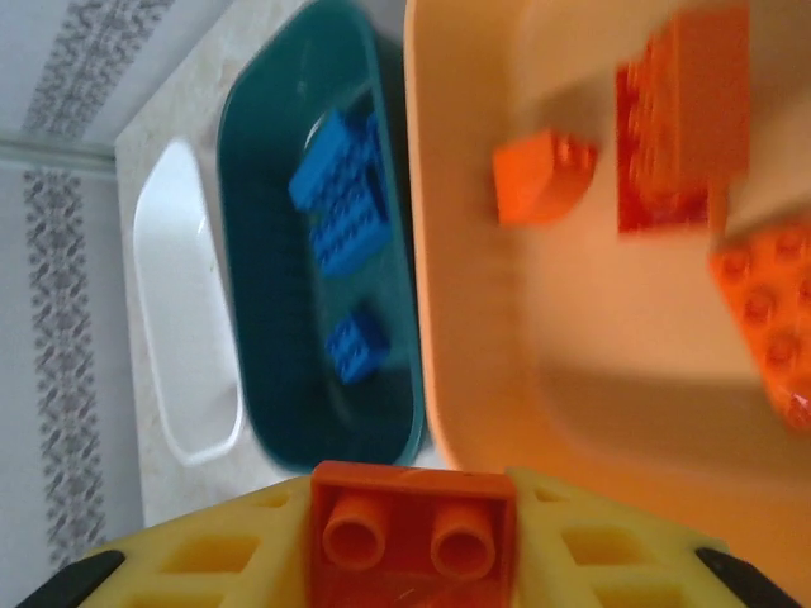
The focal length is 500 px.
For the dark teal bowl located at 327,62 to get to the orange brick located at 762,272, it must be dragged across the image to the right.
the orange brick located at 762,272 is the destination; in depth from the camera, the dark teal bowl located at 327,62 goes closer
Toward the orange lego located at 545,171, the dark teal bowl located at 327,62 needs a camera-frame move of 10 centimetres right, 9 centimetres down and 9 centimetres back.
